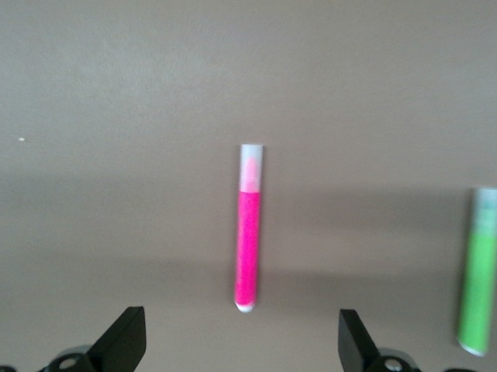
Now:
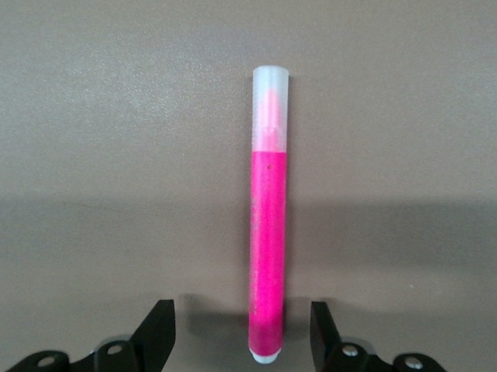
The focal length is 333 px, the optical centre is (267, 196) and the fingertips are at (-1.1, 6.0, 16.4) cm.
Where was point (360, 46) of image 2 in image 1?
[308, 128]
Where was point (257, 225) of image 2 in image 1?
[242, 233]
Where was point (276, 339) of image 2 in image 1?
[253, 297]
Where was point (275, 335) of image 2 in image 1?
[252, 294]
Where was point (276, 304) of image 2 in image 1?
[251, 276]
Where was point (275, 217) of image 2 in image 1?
[252, 229]
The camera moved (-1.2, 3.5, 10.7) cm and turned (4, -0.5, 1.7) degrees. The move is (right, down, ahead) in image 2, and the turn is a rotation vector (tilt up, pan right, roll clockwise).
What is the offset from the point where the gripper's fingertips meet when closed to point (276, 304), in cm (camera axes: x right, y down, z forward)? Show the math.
Same point in image 1: (251, 276)
Lens distortion: small
Corrected for the turn = (251, 276) rotated by (-4, 0.5, -1.7) degrees = (256, 301)
Shift in x = 256 − 276 = -20 px
Pixels from centre = 256 − 267 = -11 px
Depth = (focal length × move right − pixels from centre × move ahead) ÷ shift = (333 × (-1.2) − (-11) × 10.7) ÷ (-20) = (-399.6 − (-117.7)) ÷ (-20) = -281.9 ÷ (-20) = 14.1 cm
Right of the camera = (x − centre x) × depth ÷ focal length = (276 − 267) × 14.1 ÷ 333 = 0.4 cm
Down from the camera = (y − centre y) × depth ÷ focal length = (304 − 196) × 14.1 ÷ 333 = 4.6 cm
From the fingertips = (right, down, depth) − fingertips = (0.4, 4.6, 14.1) − (-1.1, 6.0, 16.4) = (1.5, -1.4, -2.3) cm
Between the fingers? maybe
